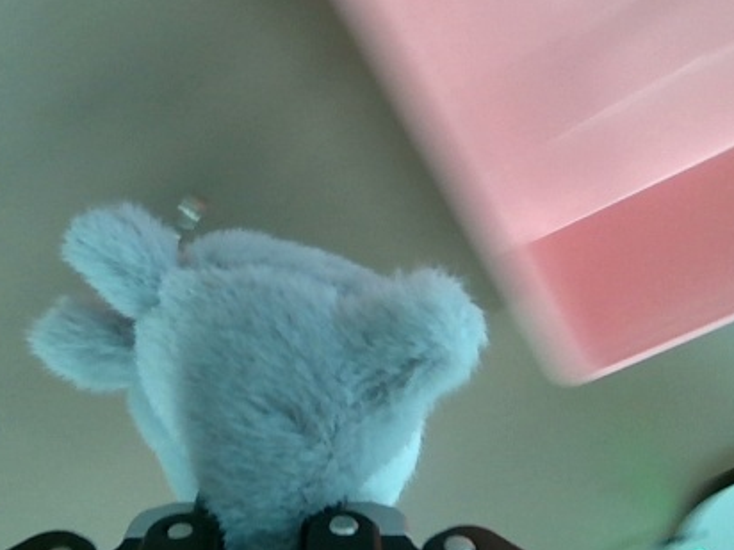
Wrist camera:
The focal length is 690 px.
[request] Judging from the image, how far is the surface at (350, 436) from the surface at (278, 29)? (in inches) A rough figure will do.
[reply] 9 in or so.
[request] How far off is the surface at (350, 436) from whoever took this picture? (in inches) A rough figure will do.
[reply] Around 5 in.
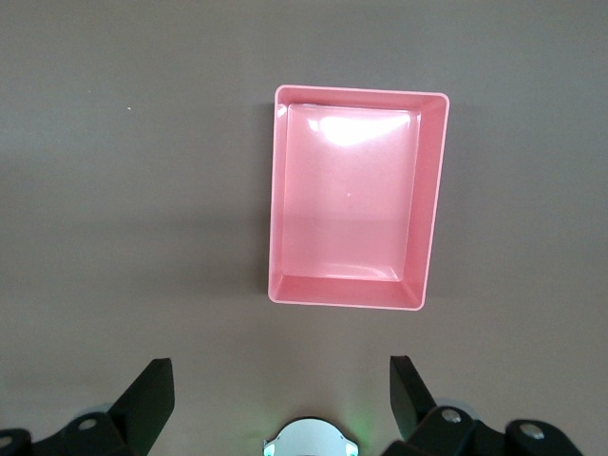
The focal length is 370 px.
[request] Judging from the image, how far is the surface at (78, 353) from the surface at (546, 26)? (in inches) A rough figure will do.
[reply] 39 in or so.
[request] How far off is the surface at (546, 26) from whoever took this picture? (in inches) A rough figure will do.
[reply] Around 22 in.
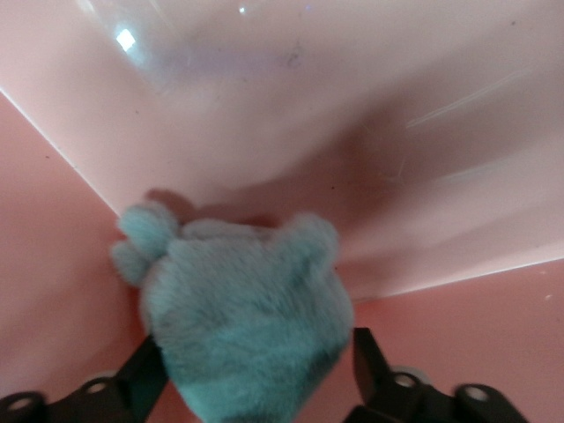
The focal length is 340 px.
[request] Judging from the image, how far is the surface at (391, 183) from the surface at (46, 368)? (in inches) A rough figure will do.
[reply] 6 in or so.
[request] How far off is the surface at (168, 345) from whoever took this picture? (in inches) A rough figure will do.
[reply] Around 5 in.
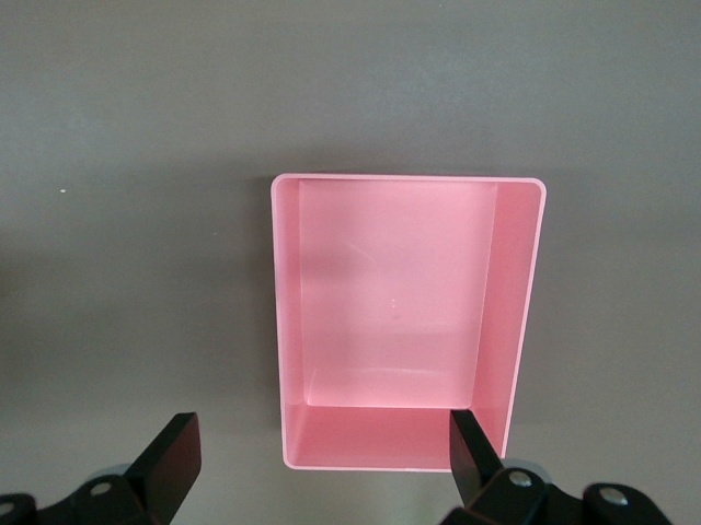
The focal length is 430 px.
[request] Judging from the image, how far is the surface at (80, 430) from the surface at (296, 352)? (in inches) A rough figure will do.
[reply] 13 in or so.
[request] How far off is the surface at (296, 352) from whoever took this picture? (in inches) A rough figure will do.
[reply] Around 20 in.
